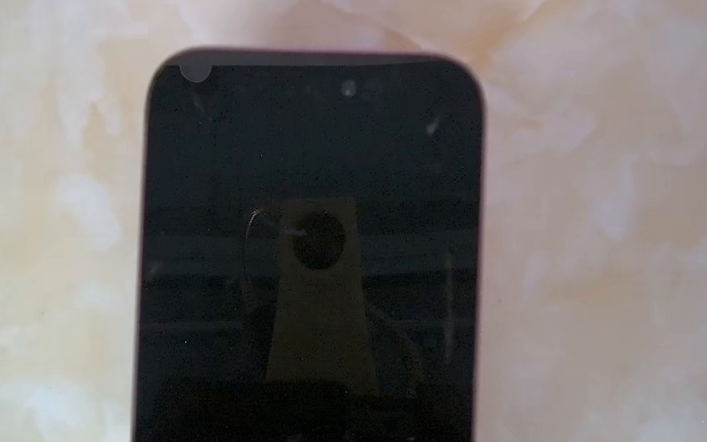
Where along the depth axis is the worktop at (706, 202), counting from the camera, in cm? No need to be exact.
About 13 cm

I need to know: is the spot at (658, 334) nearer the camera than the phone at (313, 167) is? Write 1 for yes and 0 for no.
0

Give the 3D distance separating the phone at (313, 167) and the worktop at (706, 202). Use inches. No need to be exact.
About 4 in

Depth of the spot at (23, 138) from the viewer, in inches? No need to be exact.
About 5 in

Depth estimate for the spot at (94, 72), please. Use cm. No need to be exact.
About 13 cm

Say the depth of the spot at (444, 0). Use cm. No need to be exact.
About 13 cm

